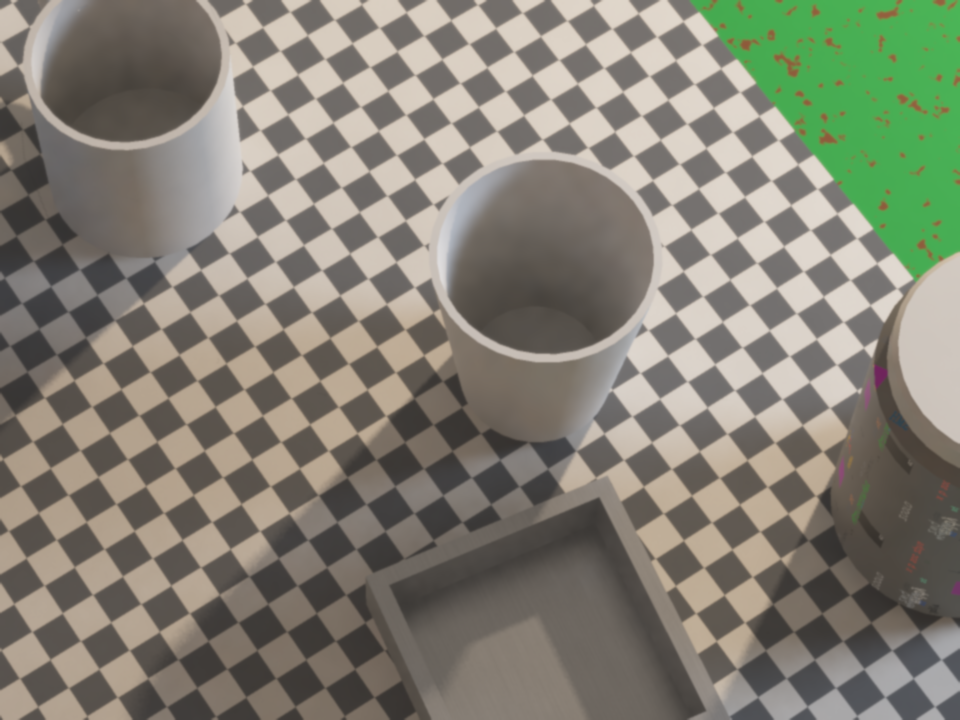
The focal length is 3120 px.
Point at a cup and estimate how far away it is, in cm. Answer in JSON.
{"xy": [542, 288], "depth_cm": 119.3}
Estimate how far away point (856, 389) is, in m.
1.197
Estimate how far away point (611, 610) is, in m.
1.156
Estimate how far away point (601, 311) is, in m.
1.182
